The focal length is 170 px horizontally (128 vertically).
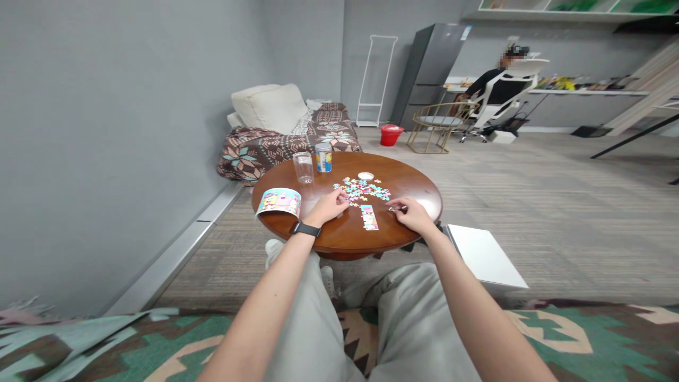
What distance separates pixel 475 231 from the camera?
2.937ft

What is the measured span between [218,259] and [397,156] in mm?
2128

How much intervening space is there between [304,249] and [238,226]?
3.126 ft

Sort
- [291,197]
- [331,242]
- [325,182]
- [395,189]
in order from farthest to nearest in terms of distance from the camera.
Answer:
[325,182] > [395,189] > [291,197] > [331,242]

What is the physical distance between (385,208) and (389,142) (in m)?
2.104

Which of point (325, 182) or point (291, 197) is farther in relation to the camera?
point (325, 182)

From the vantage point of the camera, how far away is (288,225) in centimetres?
38.5

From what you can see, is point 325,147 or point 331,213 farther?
point 325,147

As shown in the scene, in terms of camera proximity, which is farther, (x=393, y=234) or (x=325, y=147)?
(x=325, y=147)

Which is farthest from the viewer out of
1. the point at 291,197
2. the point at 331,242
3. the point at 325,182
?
the point at 325,182

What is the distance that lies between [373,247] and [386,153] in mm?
1999

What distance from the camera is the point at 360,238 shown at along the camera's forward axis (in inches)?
14.51

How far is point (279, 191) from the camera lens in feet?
1.431

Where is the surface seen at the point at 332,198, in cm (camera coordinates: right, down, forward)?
(-0.9, 2.1, 39.0)

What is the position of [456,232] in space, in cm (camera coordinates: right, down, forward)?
(64.4, 29.4, 89.1)

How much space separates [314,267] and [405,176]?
1.546ft

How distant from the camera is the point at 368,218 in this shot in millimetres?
414

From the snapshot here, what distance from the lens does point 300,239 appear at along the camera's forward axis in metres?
0.320

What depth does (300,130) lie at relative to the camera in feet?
5.272

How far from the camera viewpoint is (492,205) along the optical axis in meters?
1.330

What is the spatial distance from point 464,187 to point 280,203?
5.710ft

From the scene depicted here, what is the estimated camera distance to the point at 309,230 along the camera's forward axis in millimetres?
339

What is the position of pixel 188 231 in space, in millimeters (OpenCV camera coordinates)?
(-863, 310, 959)
